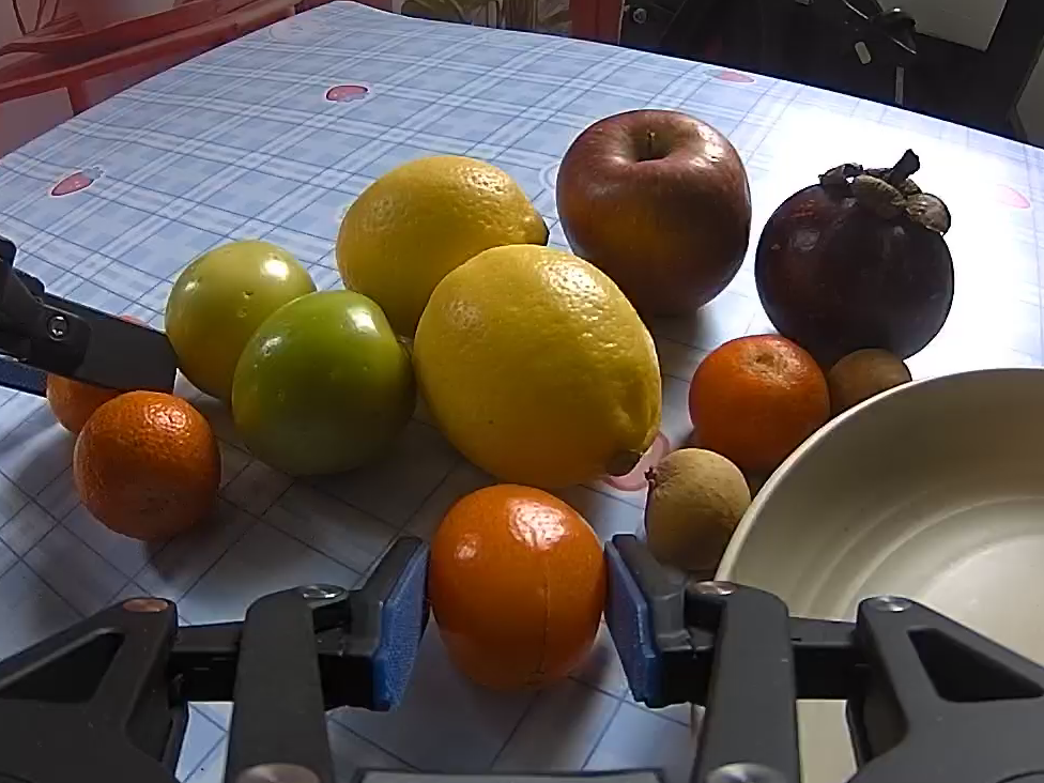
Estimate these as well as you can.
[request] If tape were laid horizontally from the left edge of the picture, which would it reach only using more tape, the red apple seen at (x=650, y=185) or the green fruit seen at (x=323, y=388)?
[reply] the red apple
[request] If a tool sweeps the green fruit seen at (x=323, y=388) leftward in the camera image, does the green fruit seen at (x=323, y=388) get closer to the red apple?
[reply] no
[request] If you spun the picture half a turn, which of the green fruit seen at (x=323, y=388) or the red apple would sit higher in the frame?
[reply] the green fruit
